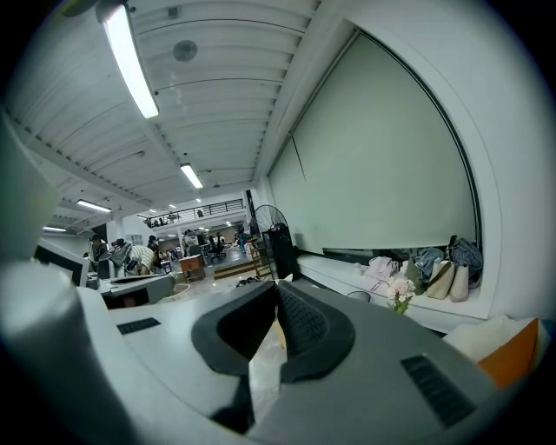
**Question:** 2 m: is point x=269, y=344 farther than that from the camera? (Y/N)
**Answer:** N.

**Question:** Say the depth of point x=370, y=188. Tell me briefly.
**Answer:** The picture puts point x=370, y=188 at a depth of 1.02 m.

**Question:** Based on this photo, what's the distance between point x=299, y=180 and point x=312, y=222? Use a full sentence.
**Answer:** In the real scene, point x=299, y=180 and point x=312, y=222 are separated by 0.72 m, point to point.

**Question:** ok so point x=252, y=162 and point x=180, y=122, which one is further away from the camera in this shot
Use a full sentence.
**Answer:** Seen from the camera, of point x=252, y=162 and point x=180, y=122 the further one is point x=252, y=162.

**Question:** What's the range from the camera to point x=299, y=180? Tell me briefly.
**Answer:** Point x=299, y=180 has a depth from the camera of 2.13 m.

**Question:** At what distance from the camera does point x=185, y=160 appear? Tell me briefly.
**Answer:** The distance from the camera to point x=185, y=160 is 2.28 m.

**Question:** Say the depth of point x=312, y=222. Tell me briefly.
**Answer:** The camera sees point x=312, y=222 at a depth of 2.05 m.

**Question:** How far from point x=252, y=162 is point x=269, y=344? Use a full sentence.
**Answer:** A straight line from point x=269, y=344 to point x=252, y=162 would be 3.70 m long.

